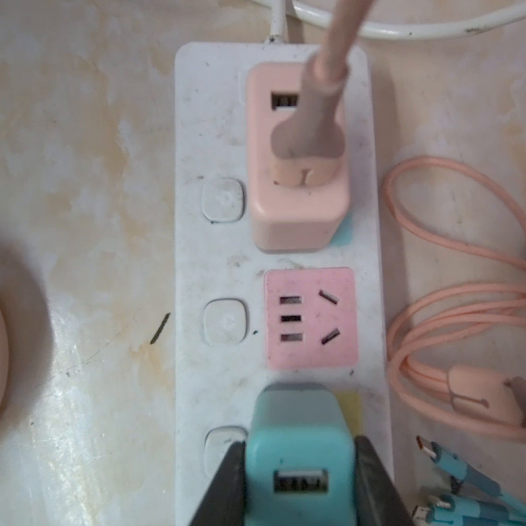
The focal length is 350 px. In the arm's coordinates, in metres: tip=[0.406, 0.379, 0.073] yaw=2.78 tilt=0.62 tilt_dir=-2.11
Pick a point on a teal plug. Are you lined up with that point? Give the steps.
Teal plug: pixel (298, 448)
Where the gripper would land, going straight down: (303, 461)
Offset right in the image ~ -0.003 m
Offset up in the image ~ 0.008 m
Image right, in the arm's axes = (cos(yaw), sin(yaw)) = (cos(2.78), sin(2.78)) = (-0.935, 0.354)
Image up, in the arm's axes = (-sin(yaw), cos(yaw)) = (-0.354, -0.935)
Move = offset right * image right + offset up * image up = -0.003 * (-0.935, 0.354) + 0.008 * (-0.354, -0.935) = (0.000, -0.009) m
Goal = tip + move = (0.406, 0.379) + (0.000, -0.009) = (0.406, 0.370) m
Length of the move = sqrt(0.000**2 + (-0.009)**2) = 0.009 m
Lined up (within 0.02 m)? 0.009 < 0.02, so yes
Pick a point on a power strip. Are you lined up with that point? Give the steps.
Power strip: pixel (225, 281)
Where the gripper would land, going straight down: (303, 461)
Offset right in the image ~ -0.026 m
Offset up in the image ~ 0.048 m
Image right, in the arm's axes = (cos(yaw), sin(yaw)) = (cos(2.78), sin(2.78)) = (-0.935, 0.354)
Image up, in the arm's axes = (-sin(yaw), cos(yaw)) = (-0.354, -0.935)
Move = offset right * image right + offset up * image up = -0.026 * (-0.935, 0.354) + 0.048 * (-0.354, -0.935) = (0.007, -0.054) m
Goal = tip + move = (0.406, 0.379) + (0.007, -0.054) = (0.413, 0.325) m
Length of the move = sqrt(0.007**2 + (-0.054)**2) = 0.054 m
Lined up (within 0.02 m)? 0.054 >= 0.02, so no
